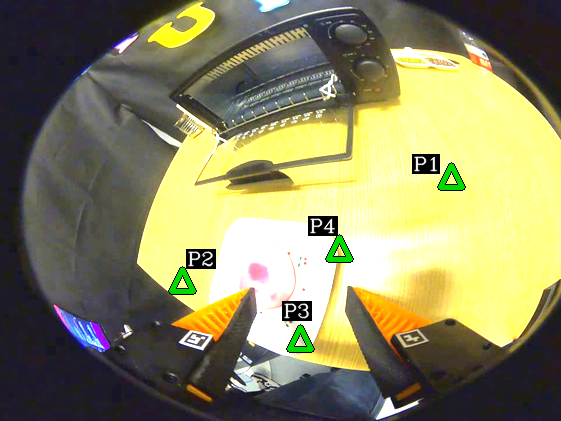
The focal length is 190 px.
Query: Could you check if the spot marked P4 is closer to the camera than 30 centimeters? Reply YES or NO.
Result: YES
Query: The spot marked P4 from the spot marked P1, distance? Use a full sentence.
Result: The estimated distance from the spot marked P1 to the spot marked P4 is 14.6 centimeters.
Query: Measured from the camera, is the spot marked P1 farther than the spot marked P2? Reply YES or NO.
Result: NO
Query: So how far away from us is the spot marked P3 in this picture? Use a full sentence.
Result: The spot marked P3 appears at a camera distance of 14.8 centimeters.
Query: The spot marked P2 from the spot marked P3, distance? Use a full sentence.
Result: A string stretched from the spot marked P2 to the spot marked P3 would measure 25.6 centimeters.
